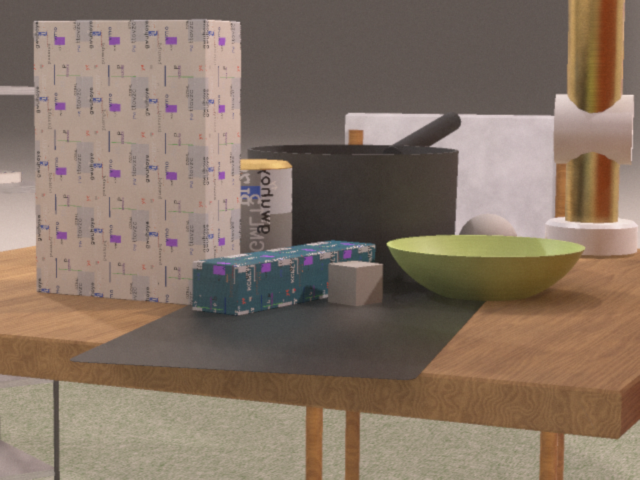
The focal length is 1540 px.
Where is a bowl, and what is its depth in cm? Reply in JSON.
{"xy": [485, 270], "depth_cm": 123.7}
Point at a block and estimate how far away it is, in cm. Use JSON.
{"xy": [355, 283], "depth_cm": 124.1}
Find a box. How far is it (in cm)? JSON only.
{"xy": [270, 277], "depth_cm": 121.7}
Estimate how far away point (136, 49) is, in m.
1.238
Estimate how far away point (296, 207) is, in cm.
138.4
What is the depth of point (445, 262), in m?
1.243
